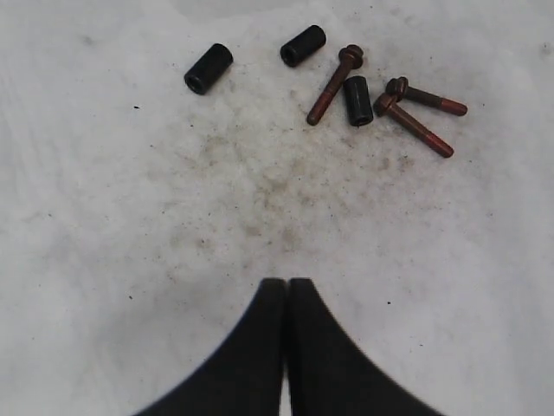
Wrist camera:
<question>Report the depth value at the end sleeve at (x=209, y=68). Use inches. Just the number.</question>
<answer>11.3</answer>
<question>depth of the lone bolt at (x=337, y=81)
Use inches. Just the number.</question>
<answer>12.7</answer>
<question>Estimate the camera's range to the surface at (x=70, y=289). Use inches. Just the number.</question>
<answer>9.2</answer>
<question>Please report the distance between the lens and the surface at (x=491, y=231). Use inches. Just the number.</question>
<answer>13.3</answer>
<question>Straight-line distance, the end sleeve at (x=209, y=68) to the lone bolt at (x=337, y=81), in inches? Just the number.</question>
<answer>3.8</answer>
